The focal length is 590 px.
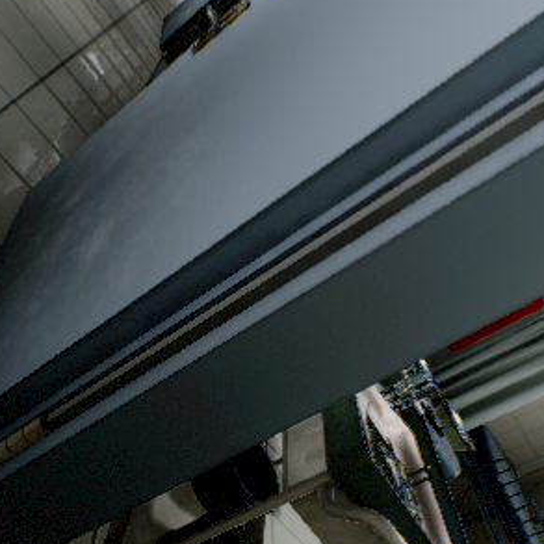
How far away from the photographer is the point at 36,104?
2987 mm

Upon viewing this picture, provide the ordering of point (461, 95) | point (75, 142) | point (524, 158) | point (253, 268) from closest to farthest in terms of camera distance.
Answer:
point (524, 158) → point (461, 95) → point (253, 268) → point (75, 142)

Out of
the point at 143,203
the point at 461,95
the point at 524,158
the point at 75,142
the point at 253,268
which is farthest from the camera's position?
the point at 75,142

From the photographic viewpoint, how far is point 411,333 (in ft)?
2.94

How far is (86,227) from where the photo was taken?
4.75 ft

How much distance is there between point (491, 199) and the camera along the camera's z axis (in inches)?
32.1

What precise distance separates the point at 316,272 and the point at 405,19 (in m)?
0.48

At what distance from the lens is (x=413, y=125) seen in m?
0.88

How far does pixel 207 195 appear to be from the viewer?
109 cm

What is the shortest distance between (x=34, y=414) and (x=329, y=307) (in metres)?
0.58

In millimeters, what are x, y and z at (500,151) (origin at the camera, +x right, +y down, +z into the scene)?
(280, -140, 839)

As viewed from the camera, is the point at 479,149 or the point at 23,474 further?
the point at 23,474

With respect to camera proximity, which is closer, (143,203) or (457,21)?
(457,21)

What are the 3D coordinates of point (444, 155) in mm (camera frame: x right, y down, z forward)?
(221, -143, 871)

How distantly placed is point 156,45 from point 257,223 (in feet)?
20.5

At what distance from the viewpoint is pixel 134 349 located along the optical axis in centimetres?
97

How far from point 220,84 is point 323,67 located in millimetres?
463

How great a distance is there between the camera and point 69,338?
3.32ft

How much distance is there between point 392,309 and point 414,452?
0.82 m

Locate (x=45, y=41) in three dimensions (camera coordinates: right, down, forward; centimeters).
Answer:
(-134, -130, 363)

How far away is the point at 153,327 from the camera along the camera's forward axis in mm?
989

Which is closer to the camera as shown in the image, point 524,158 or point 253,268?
point 524,158

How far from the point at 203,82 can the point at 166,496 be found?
3.71 feet
